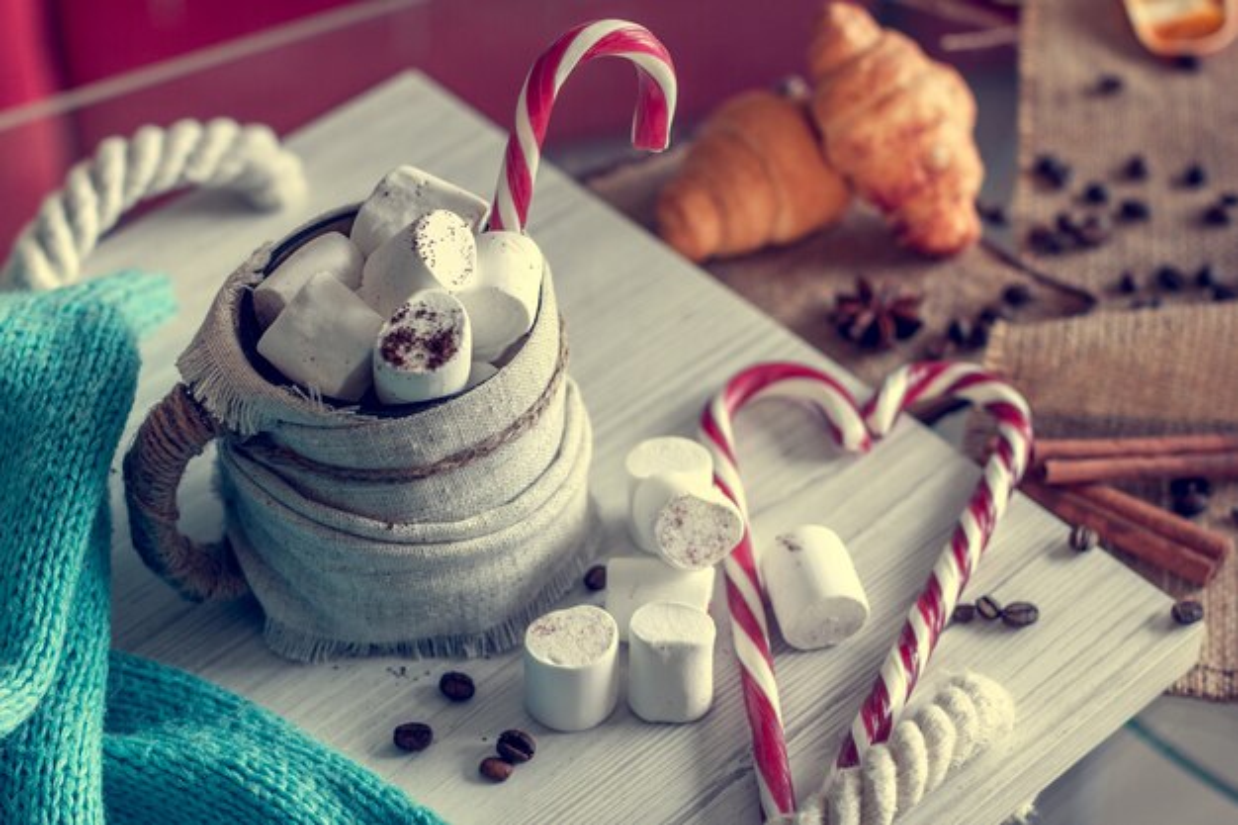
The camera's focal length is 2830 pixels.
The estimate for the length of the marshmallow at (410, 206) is 0.030 m.
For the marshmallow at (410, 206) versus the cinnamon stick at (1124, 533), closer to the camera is the marshmallow.
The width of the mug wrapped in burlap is 0.118 m.
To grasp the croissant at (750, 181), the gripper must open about 0.061 m.
